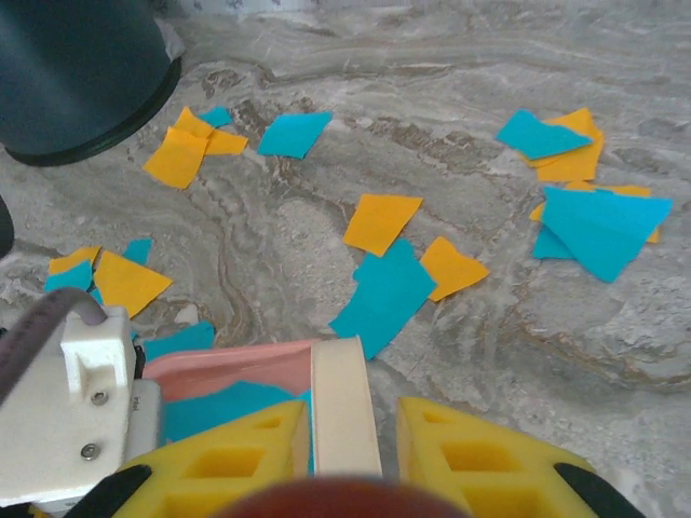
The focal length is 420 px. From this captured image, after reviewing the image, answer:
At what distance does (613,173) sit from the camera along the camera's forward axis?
0.316m

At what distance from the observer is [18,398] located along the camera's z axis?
0.503ft

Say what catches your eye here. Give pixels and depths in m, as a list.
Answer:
- cream brush (343, 394): 0.156 m
- table (454, 108): 0.385 m

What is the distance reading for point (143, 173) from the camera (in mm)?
427

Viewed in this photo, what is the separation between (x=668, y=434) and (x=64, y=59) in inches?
21.55

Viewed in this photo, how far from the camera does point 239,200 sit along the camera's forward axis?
381mm

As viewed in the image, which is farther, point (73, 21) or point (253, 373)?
point (73, 21)

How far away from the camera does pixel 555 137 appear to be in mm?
341

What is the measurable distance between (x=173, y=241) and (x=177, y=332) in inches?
3.57

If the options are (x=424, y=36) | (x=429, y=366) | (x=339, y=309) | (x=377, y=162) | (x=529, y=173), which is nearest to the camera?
(x=429, y=366)

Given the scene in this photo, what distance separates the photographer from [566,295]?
0.909 ft

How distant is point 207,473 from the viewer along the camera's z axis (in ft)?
0.238

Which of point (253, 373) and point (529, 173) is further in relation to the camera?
point (529, 173)

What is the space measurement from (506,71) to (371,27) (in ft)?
0.555

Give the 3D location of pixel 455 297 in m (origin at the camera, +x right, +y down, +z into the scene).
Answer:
(0.075, 0.026, 0.292)

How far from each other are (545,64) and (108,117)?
0.442 meters

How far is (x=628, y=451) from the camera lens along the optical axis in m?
0.227

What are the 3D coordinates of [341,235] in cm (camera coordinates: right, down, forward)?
(-0.4, -1.9, 33.8)
